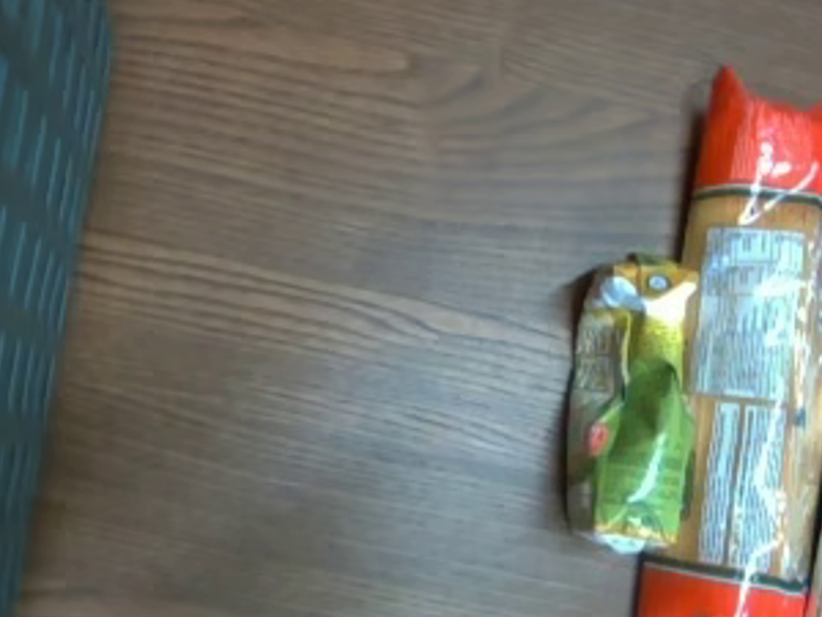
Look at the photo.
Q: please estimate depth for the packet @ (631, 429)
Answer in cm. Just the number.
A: 38.9
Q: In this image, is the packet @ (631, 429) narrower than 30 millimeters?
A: No.
